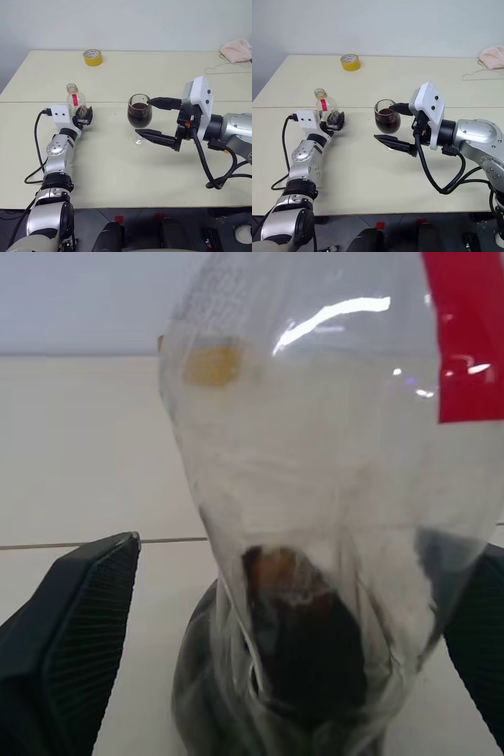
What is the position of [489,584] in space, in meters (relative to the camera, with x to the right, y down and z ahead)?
(0.043, 0.015, 0.075)

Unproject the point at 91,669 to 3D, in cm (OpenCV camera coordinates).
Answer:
(-2.7, 2.8, 6.9)

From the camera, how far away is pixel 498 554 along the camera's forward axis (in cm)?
7.5

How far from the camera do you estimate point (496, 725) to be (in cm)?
7.3

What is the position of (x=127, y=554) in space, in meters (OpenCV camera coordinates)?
(-0.027, 0.011, 0.090)

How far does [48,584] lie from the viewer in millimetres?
69

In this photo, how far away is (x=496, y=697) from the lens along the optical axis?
77mm

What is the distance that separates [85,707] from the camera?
66mm

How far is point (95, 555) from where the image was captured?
0.077 metres

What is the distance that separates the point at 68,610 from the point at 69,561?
13 millimetres

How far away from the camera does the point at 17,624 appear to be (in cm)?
6.1

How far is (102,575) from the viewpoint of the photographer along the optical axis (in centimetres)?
7.6

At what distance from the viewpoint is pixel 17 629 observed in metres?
0.061
